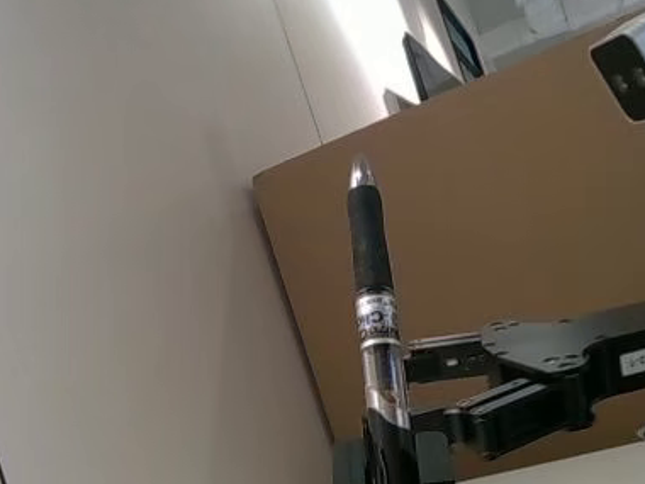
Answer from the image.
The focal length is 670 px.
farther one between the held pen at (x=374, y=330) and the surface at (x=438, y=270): surface at (x=438, y=270)
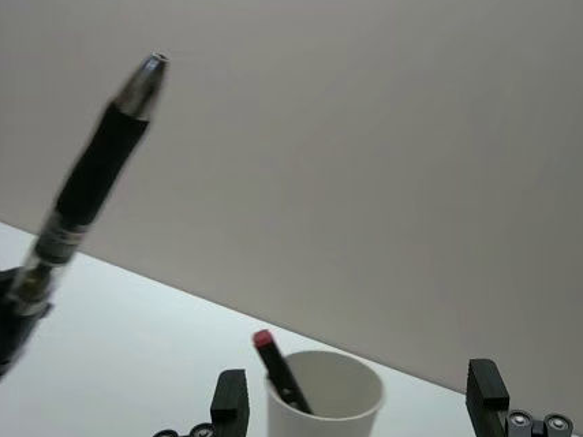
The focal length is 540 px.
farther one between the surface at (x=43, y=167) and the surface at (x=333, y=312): surface at (x=43, y=167)
